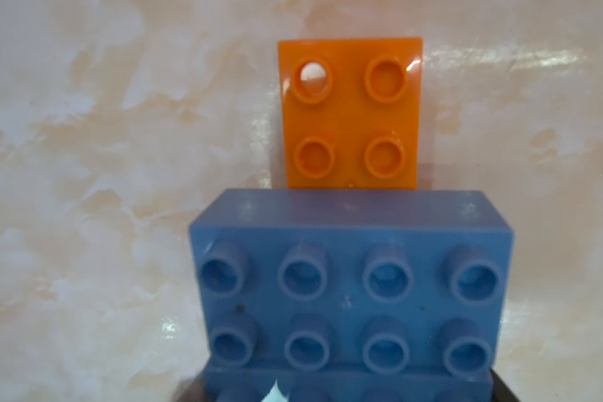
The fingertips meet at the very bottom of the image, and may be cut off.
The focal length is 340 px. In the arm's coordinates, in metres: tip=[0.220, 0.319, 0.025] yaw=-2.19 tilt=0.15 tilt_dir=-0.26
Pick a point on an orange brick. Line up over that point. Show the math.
Orange brick: pixel (338, 113)
Going straight down, the gripper lands at: (339, 383)
Error right in the image ≈ -0.001 m
Error up in the image ≈ 0.068 m
Image right, in the arm's axes = (cos(yaw), sin(yaw)) = (cos(-2.19), sin(-2.19)) = (-0.580, -0.814)
Image up, in the arm's axes = (-sin(yaw), cos(yaw)) = (0.814, -0.580)
Move = error right · image right + error up · image up = -0.001 · (-0.580, -0.814) + 0.068 · (0.814, -0.580) = (0.056, -0.039) m
Goal = tip + move = (0.220, 0.319) + (0.056, -0.039) = (0.276, 0.280) m
Distance to move = √(0.056² + (-0.039)²) = 0.068 m
Lined up to begin with (within 0.02 m)? 0.068 ≥ 0.02, so no
